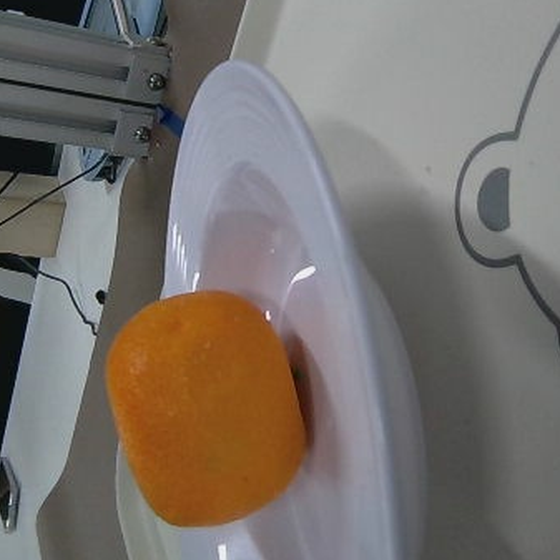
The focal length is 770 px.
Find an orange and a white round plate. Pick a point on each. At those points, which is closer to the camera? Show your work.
Orange: at (206, 429), depth ≈ 20.5 cm
White round plate: at (346, 303), depth ≈ 14.2 cm
Compare the depths: 14.2 < 20.5
Answer: white round plate
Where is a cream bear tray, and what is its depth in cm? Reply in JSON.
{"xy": [479, 20], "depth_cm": 21.7}
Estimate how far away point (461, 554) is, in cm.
20.2
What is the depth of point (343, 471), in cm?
20.6
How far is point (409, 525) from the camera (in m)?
0.149
